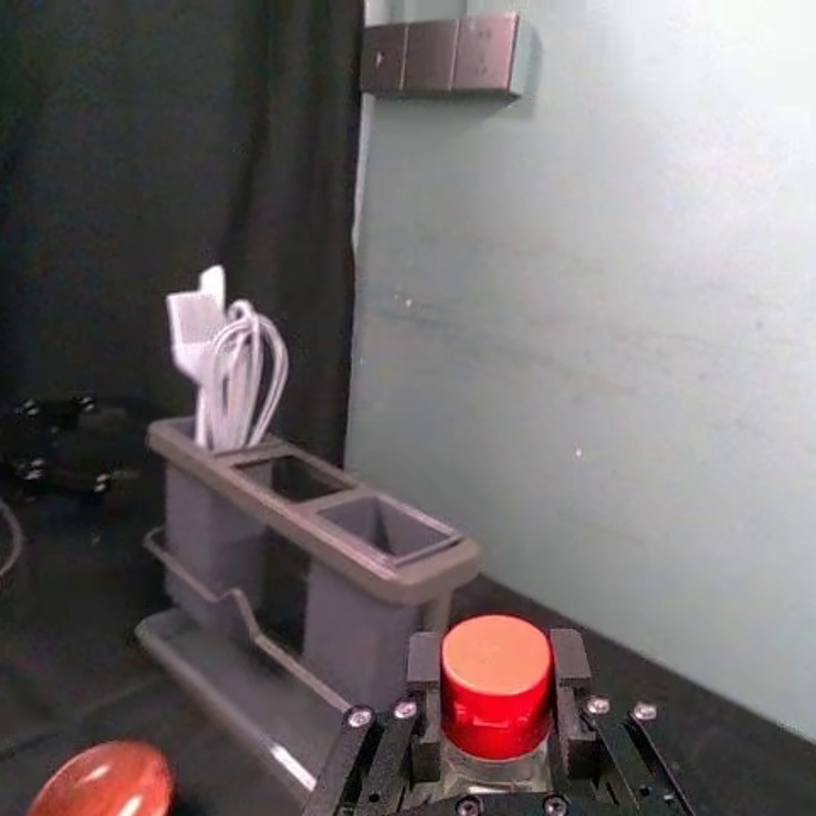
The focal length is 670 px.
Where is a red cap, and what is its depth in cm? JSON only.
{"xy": [497, 687], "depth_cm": 13.9}
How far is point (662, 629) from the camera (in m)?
0.85
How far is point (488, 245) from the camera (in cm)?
91.8
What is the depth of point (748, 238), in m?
0.71
